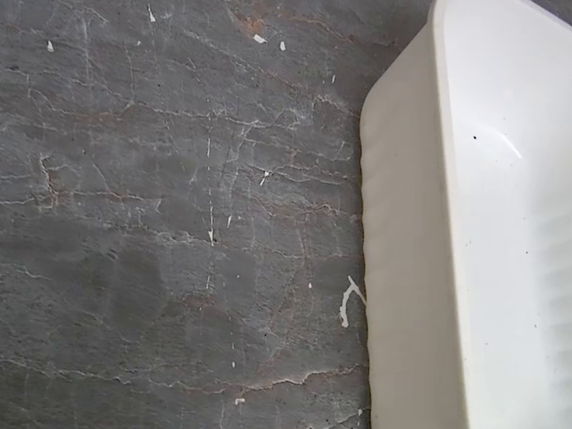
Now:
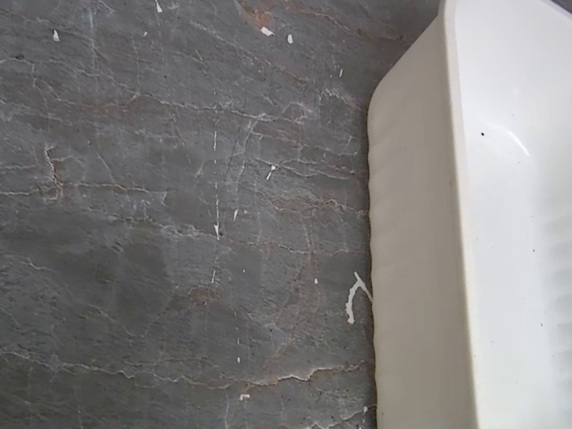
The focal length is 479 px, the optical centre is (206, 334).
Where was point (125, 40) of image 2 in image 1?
[119, 49]
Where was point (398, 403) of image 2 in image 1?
[392, 405]
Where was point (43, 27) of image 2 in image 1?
[38, 38]
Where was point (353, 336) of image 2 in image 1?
[347, 340]
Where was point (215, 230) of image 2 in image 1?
[209, 236]
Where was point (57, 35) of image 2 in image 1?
[51, 46]
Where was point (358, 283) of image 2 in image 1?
[351, 287]
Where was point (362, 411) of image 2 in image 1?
[356, 414]
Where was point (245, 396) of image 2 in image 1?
[240, 400]
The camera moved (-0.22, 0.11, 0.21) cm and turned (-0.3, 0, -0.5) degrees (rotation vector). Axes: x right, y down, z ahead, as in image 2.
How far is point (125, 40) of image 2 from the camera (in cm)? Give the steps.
Match in image 1: (119, 49)
Lens distortion: small, but non-square pixels can throw off triangulation
Depth by eye ≈ 21.7 cm
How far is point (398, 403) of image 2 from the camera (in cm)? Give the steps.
Match in image 1: (392, 405)
Lens distortion: small
Corrected for the turn = (392, 405) rotated by (0.3, 0, 0.5) degrees = (391, 404)
Parallax in x = 391 - 398 = -7 px, too small to triangulate
Depth by eye ≈ 20.1 cm
